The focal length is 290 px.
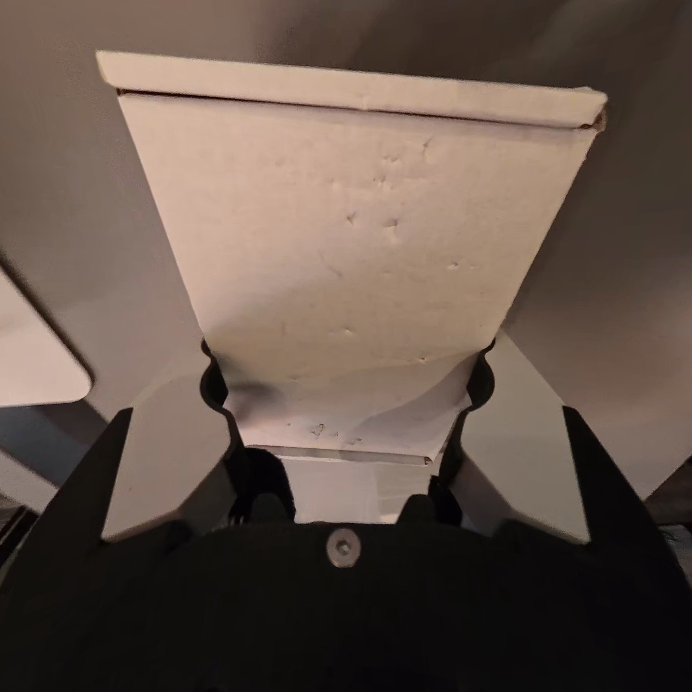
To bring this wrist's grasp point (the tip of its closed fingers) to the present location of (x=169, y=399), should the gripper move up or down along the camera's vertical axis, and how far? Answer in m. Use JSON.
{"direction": "down", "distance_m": 0.031}

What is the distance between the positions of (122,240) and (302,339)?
0.458ft

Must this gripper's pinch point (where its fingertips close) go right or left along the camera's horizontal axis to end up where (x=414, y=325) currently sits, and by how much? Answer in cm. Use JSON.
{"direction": "right", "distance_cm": 2.3}

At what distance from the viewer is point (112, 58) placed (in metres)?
0.06

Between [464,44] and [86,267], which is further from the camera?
[86,267]

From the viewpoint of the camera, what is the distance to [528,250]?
8.0 cm

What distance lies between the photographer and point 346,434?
0.445 ft

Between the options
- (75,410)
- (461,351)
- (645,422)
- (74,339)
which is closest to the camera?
(461,351)

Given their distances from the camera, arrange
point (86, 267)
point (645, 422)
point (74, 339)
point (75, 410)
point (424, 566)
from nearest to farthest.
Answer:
1. point (424, 566)
2. point (86, 267)
3. point (74, 339)
4. point (75, 410)
5. point (645, 422)

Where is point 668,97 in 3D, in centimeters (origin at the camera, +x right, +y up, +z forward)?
(14.9, 11.4, 13.4)

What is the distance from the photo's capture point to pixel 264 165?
0.230ft

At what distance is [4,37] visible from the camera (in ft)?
0.38

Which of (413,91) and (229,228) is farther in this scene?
(229,228)

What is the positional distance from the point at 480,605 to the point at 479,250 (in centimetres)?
7.7

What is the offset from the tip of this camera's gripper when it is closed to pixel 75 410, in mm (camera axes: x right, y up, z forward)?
(-229, -70, 94)

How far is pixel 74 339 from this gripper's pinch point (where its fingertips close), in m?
0.20

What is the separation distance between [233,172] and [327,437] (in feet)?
0.36

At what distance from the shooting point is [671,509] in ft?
7.15

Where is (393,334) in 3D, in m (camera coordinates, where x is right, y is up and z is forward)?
(0.016, 0.004, 0.100)

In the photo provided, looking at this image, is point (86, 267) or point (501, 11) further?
point (86, 267)

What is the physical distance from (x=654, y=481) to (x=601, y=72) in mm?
455

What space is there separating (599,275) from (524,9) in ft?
0.48

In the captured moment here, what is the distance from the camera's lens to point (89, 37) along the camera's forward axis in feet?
0.38

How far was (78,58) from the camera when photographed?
0.393ft

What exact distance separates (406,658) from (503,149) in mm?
94

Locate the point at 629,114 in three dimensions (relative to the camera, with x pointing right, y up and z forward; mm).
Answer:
(134, 109, 137)

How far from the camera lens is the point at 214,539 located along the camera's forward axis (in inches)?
1.97
